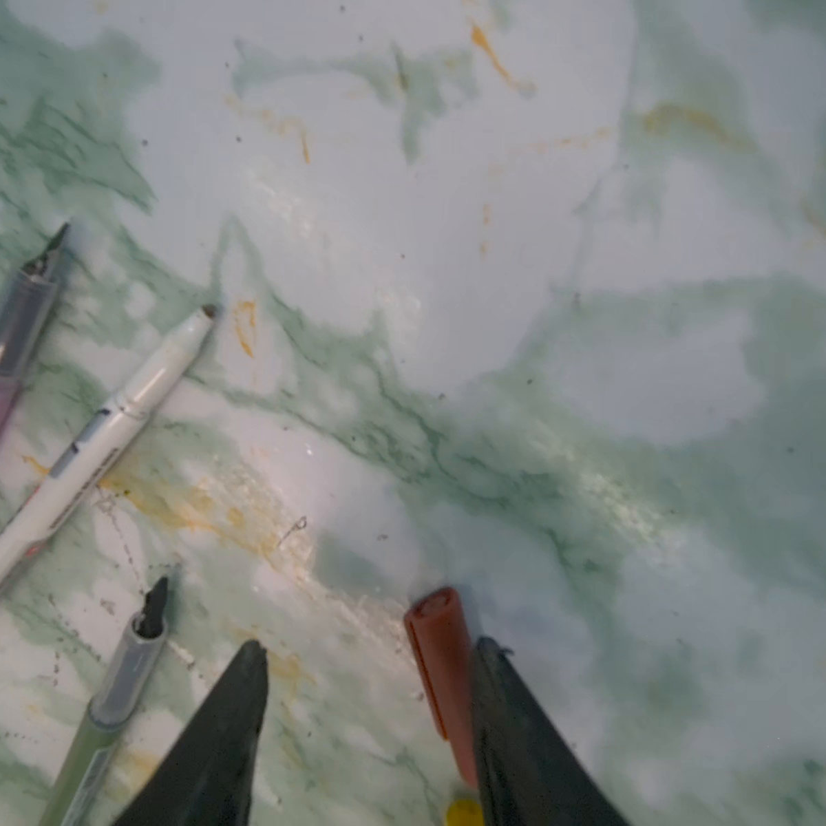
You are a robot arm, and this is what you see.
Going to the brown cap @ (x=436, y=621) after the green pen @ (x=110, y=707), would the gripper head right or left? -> right
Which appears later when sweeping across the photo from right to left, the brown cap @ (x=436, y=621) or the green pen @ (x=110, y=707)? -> the green pen
